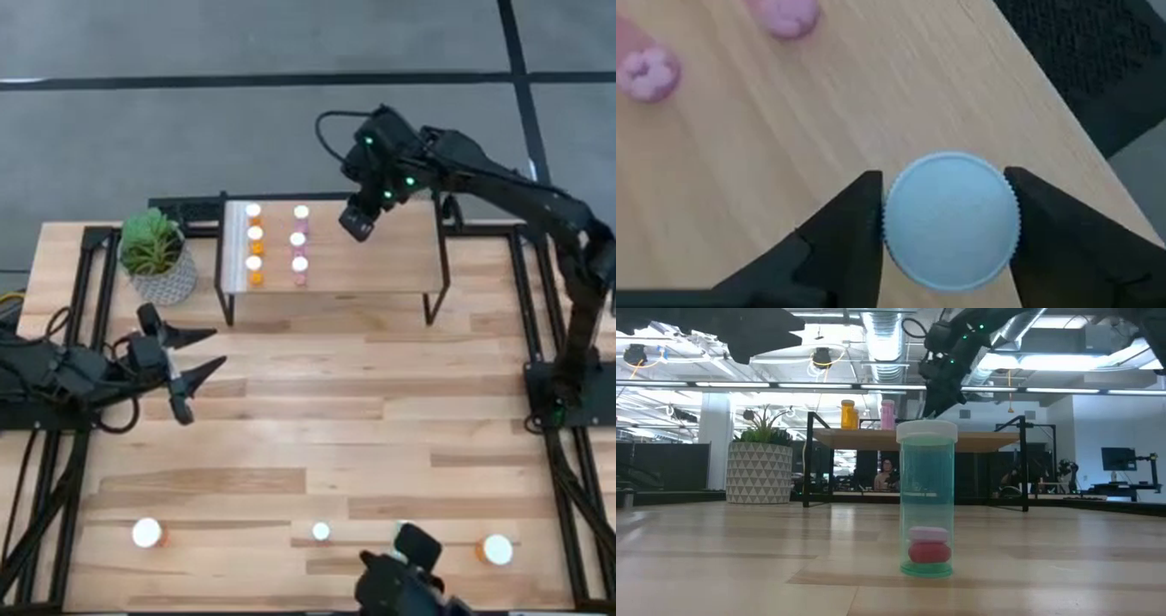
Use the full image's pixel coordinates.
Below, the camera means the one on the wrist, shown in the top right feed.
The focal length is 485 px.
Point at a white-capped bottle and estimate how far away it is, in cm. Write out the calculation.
Position in the image: (950, 219)
Edge pixels: (952, 152), (952, 290)
Size in pixels = 290 - 152 = 138 px
Real size: about 2.6 cm
Depth = focal length * real size / size in pixels = 485 * 2.6 / 138 = 9.1 cm
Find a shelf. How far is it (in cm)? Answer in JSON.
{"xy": [862, 61], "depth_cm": 18.0}
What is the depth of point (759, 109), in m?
0.177
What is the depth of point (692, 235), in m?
0.168
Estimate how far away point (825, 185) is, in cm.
17.0
